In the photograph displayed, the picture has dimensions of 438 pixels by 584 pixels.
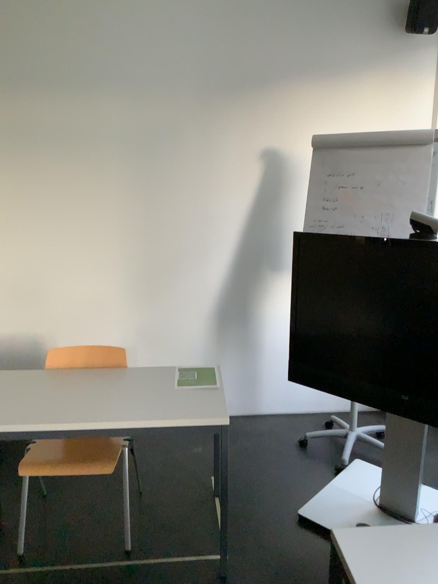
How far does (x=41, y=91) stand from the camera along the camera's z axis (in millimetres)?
2971

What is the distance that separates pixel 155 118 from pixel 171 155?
243mm

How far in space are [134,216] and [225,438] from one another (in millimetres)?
1564

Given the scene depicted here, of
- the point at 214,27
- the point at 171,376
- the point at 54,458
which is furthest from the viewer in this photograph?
the point at 214,27

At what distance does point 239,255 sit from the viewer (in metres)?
3.31

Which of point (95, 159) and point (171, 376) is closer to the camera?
point (171, 376)

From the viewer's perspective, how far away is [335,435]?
10.3ft

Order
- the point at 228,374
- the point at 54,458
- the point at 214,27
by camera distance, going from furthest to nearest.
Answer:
the point at 228,374
the point at 214,27
the point at 54,458

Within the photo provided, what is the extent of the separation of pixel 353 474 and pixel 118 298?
71.6 inches

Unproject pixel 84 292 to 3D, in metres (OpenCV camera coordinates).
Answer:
(-0.89, 0.04, 3.24)

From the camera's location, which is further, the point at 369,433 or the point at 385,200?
the point at 369,433

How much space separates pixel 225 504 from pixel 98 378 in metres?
0.82

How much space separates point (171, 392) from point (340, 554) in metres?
1.10

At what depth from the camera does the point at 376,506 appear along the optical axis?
8.16 ft

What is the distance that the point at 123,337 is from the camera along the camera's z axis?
10.9 feet

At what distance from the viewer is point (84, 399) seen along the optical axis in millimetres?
2086

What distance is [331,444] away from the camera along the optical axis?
3049 mm

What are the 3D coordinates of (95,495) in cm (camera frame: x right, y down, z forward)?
(-65, 111, 258)

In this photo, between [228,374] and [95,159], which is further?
[228,374]

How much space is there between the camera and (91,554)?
86.4 inches

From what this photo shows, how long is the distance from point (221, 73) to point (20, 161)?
4.52 ft

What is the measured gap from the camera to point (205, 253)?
129 inches

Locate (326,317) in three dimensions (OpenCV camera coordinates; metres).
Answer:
(0.56, 0.16, 2.51)
